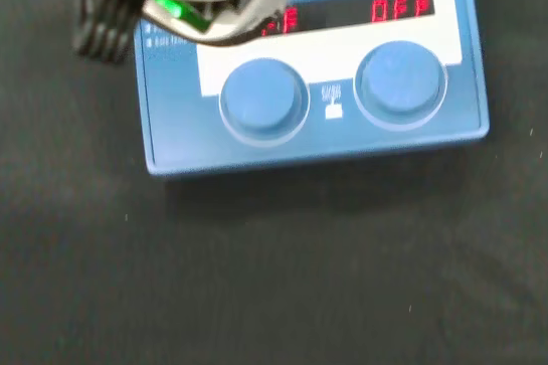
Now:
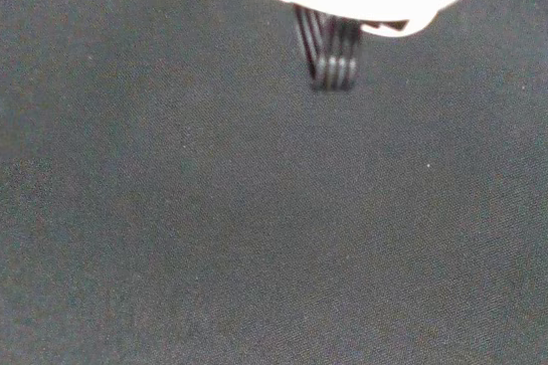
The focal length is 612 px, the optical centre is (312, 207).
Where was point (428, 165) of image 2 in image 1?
out of view
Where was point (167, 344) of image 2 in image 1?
out of view
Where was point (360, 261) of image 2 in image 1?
out of view
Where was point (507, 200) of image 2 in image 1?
out of view
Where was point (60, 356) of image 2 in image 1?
out of view
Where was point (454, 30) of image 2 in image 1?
[345, 268]
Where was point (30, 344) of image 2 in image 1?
out of view
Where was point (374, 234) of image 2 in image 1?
out of view
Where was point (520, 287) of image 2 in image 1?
out of view
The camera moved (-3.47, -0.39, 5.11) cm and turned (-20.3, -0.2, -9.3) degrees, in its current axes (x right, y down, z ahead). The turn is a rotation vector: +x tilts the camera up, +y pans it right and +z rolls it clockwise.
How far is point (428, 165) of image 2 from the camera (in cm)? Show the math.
Same point in image 1: out of view, so can't triangulate
Depth by eye ≈ 23.8 cm
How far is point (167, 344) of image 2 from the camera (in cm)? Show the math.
Same point in image 1: out of view, so can't triangulate
Depth by eye ≈ 23.4 cm
